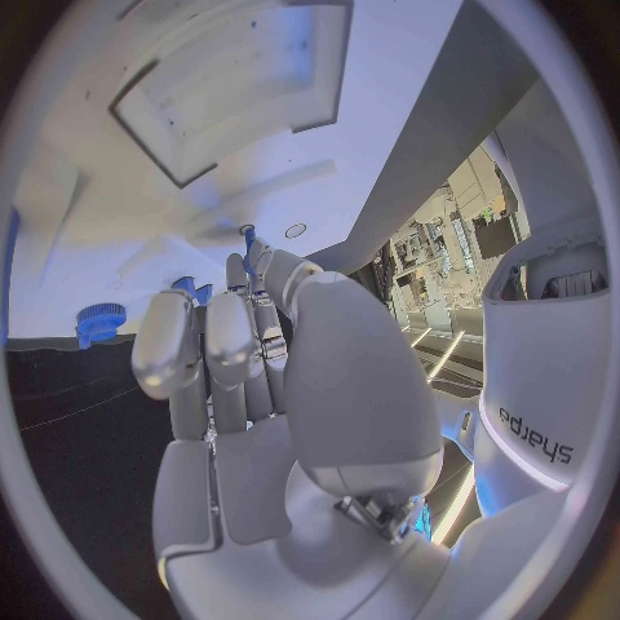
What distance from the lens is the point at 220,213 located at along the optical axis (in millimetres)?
101

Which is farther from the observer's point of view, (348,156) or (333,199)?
(333,199)

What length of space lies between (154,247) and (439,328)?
487.9 cm

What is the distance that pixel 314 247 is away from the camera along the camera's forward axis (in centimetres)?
24.2

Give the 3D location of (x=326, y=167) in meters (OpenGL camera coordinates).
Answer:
(0.015, 0.077, -0.101)

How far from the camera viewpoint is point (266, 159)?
7.9 cm

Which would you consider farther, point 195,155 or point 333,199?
point 333,199

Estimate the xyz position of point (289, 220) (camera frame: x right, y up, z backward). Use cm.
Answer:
(-1.2, 6.4, -14.6)

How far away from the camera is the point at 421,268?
281.2 cm

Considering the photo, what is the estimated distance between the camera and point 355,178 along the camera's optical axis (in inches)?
4.93

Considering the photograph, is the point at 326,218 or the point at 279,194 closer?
the point at 279,194

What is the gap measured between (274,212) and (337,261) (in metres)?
0.291

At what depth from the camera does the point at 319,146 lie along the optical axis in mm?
83

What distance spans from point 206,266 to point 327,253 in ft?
0.690

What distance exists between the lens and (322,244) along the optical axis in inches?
9.72

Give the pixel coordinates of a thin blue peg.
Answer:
(248,240)

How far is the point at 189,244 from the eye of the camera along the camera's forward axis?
112 millimetres
